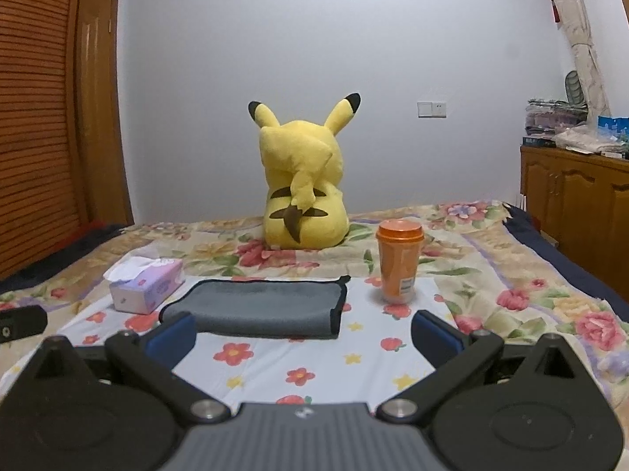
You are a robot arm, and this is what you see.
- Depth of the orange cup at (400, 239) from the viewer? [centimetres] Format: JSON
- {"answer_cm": 50.4}
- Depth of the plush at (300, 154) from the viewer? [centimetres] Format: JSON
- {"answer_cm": 81.0}
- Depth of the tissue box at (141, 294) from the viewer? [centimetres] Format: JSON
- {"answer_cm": 53.4}
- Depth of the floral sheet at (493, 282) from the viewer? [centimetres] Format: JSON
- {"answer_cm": 60.5}
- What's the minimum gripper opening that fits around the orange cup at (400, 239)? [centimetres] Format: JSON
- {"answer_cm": 6.6}
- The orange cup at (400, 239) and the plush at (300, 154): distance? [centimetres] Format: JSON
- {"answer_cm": 40.9}
